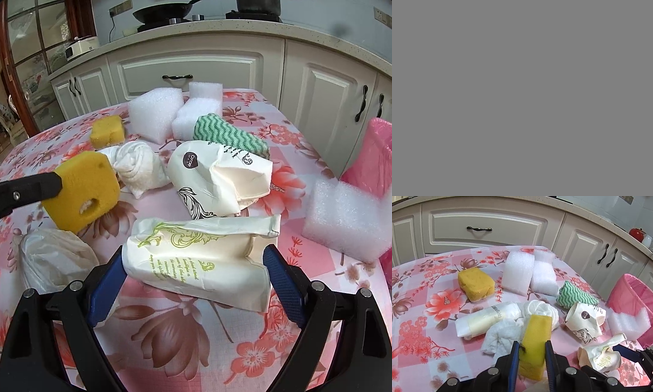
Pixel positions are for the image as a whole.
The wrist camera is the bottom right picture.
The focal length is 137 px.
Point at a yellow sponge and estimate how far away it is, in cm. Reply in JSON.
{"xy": [536, 341], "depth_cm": 12.9}
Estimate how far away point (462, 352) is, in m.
0.160
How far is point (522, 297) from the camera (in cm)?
25.8
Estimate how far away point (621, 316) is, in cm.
25.5
